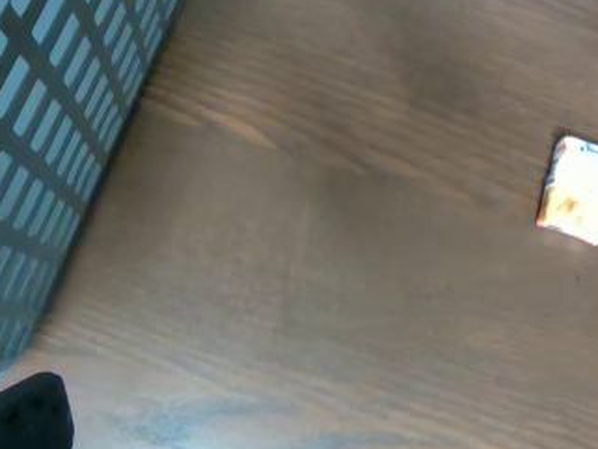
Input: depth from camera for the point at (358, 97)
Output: 49.2 cm
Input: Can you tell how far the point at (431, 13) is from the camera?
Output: 50.9 cm
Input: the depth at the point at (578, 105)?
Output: 49.4 cm
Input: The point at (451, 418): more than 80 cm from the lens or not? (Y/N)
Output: N
